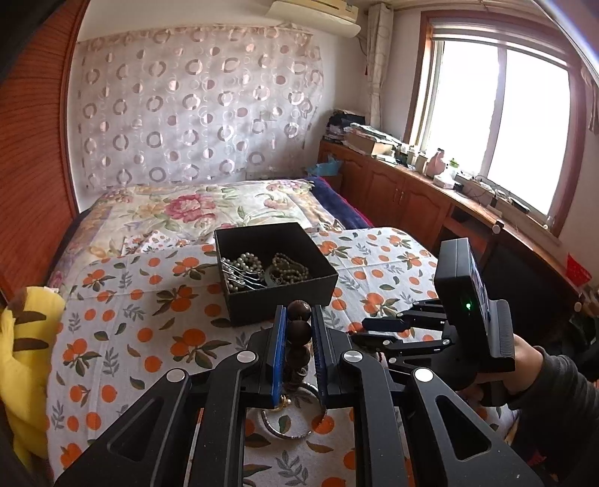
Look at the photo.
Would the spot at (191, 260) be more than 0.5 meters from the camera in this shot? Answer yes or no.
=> no
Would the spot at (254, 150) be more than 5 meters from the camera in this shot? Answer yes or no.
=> no
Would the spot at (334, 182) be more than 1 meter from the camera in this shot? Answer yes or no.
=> yes
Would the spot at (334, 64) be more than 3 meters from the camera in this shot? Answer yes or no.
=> no
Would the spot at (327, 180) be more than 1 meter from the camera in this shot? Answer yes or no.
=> yes
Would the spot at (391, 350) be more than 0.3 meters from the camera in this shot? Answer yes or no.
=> no
